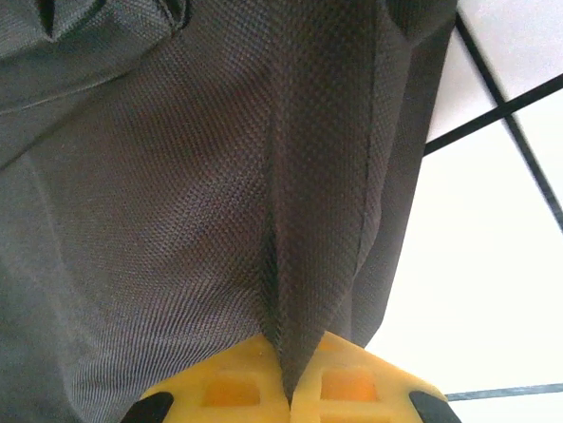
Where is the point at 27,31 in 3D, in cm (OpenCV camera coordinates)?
(-9.6, -6.8, 14.0)

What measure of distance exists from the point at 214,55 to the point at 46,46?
3.02 inches

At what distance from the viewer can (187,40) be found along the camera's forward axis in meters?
0.12

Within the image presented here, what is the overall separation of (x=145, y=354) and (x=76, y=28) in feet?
0.40

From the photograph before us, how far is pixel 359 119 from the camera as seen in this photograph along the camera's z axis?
7.1 cm

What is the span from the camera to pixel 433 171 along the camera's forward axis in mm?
138

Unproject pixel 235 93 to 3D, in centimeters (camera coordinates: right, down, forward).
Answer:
(-1.3, -3.4, 10.9)

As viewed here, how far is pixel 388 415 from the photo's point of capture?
0.186 feet

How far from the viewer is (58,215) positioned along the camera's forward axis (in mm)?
154

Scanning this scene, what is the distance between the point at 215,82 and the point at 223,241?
48 millimetres

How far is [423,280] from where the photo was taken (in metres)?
0.15

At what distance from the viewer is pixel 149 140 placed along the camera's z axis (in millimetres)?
127

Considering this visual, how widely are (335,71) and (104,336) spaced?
0.14 metres

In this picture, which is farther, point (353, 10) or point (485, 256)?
point (485, 256)

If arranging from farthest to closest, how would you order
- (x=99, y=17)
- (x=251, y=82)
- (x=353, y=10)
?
(x=99, y=17) → (x=251, y=82) → (x=353, y=10)

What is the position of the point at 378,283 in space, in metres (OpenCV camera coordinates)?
(0.035, 0.026, 0.137)

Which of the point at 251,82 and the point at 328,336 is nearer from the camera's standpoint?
the point at 328,336

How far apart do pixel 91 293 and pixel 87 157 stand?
0.05 metres

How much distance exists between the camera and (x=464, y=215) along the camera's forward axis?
0.14m

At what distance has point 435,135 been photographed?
13.5 centimetres

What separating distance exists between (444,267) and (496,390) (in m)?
0.06

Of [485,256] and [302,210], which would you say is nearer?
[302,210]

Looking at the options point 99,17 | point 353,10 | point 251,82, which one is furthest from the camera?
point 99,17
